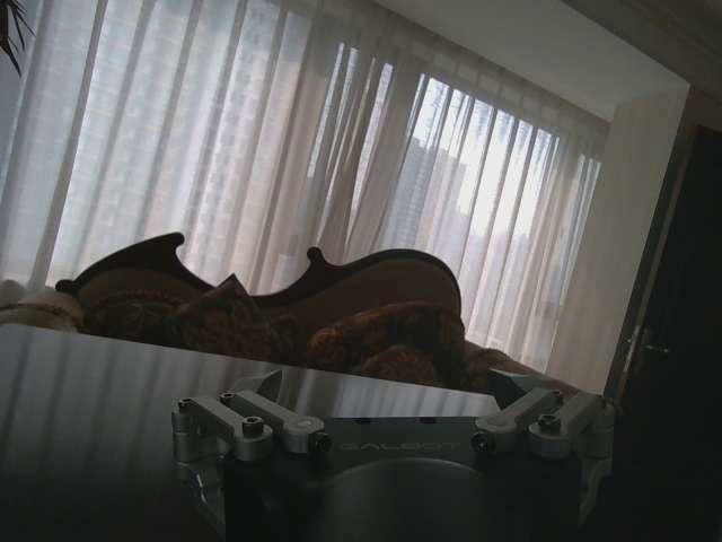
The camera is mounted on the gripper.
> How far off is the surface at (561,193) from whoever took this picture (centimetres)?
314.2
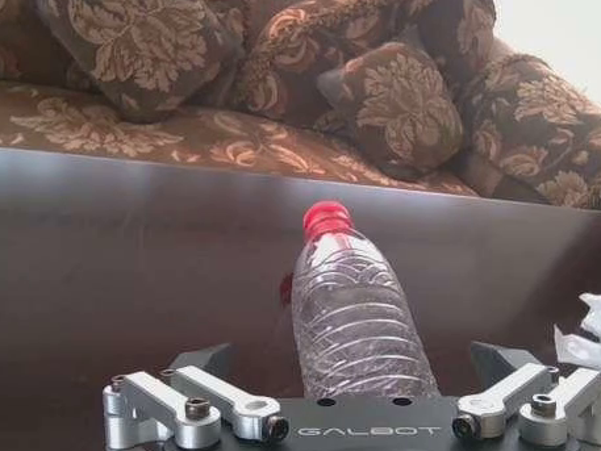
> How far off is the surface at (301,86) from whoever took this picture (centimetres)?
135.0
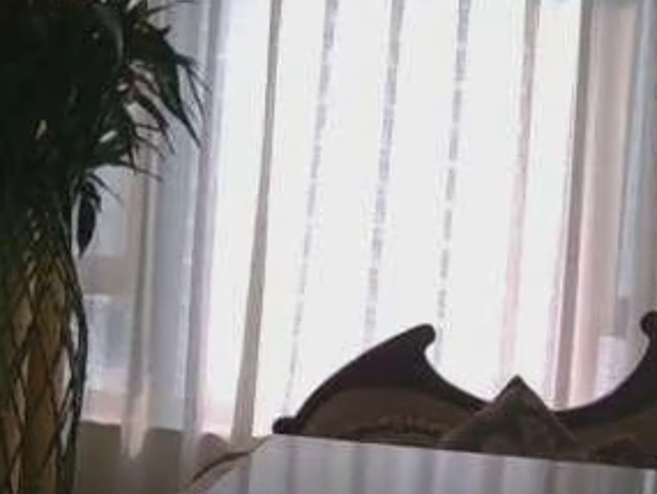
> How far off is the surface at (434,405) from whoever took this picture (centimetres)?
212.2
